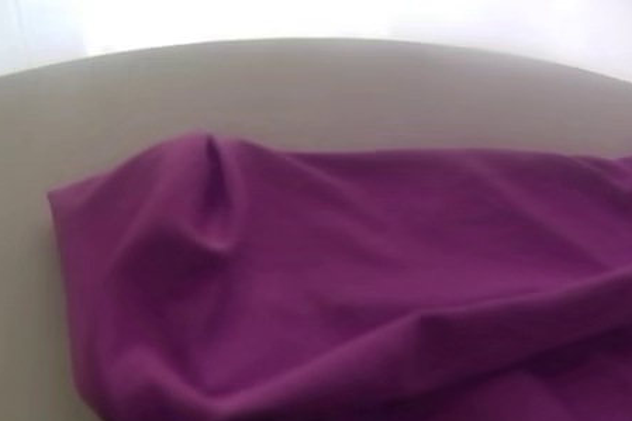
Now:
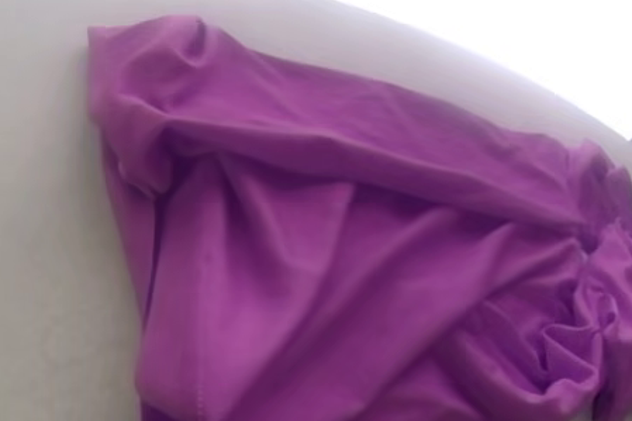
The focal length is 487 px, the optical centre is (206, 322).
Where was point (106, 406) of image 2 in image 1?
out of view
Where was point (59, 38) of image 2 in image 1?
[18, 212]
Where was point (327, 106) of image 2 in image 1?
[421, 222]
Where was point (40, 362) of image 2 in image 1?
out of view
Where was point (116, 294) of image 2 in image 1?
out of view
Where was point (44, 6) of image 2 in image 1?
out of view
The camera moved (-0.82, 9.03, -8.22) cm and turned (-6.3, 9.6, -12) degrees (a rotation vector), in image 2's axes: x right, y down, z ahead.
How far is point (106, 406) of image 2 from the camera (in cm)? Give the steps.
In image 1: out of view, so can't triangulate
Depth ≈ 18.3 cm
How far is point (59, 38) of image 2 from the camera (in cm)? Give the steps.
In image 1: (18, 212)
Lens distortion: too large to triangulate
Depth ≈ 26.1 cm
